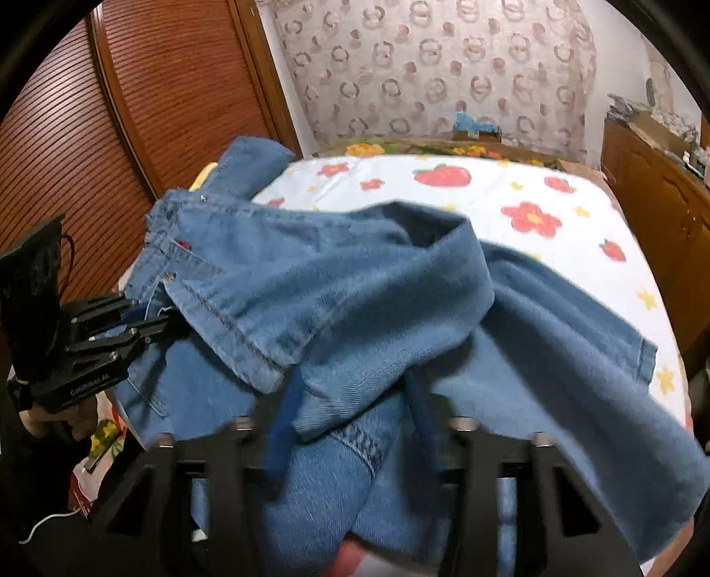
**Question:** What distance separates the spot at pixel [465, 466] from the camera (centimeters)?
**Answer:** Approximately 6.4 centimeters.

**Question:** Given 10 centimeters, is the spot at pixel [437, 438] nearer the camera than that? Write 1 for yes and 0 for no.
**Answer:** 1

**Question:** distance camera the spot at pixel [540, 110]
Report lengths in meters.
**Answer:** I'd say 1.289 meters.

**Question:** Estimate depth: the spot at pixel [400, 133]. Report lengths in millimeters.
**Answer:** 1849 millimeters.

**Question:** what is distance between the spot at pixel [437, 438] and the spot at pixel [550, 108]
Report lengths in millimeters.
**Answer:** roughly 2245 millimeters

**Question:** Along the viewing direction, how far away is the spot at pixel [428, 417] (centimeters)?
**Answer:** Approximately 8.7 centimeters.

